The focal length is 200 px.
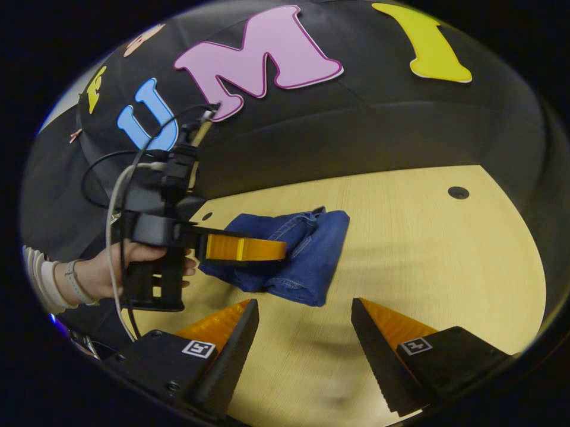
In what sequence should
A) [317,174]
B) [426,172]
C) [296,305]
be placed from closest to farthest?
[296,305] → [426,172] → [317,174]

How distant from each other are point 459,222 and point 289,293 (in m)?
0.377

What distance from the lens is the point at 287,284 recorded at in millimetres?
309

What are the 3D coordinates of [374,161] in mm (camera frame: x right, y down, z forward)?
(255, -174, 482)

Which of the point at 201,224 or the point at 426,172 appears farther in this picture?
the point at 201,224

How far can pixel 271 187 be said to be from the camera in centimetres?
68.1

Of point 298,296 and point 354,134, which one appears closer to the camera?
point 298,296

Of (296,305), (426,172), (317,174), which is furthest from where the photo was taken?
(317,174)

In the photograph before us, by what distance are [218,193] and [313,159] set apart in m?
0.424

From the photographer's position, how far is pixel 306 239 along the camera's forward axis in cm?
37.6

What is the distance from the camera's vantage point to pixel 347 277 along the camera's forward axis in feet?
0.988

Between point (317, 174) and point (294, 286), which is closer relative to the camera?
point (294, 286)

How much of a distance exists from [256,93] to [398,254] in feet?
1.681

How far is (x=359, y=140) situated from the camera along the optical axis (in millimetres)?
442

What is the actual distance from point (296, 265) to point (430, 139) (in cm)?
50.0

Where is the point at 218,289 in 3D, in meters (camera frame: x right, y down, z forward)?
(-0.163, 0.203, 0.399)

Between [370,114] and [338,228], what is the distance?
0.323 meters

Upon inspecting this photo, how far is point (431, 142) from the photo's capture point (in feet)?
1.200

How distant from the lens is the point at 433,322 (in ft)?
0.535

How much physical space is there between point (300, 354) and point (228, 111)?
624 millimetres

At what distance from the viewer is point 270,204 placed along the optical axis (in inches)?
23.56

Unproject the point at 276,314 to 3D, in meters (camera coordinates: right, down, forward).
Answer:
(-0.018, 0.202, 0.294)

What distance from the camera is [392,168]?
19.02 inches
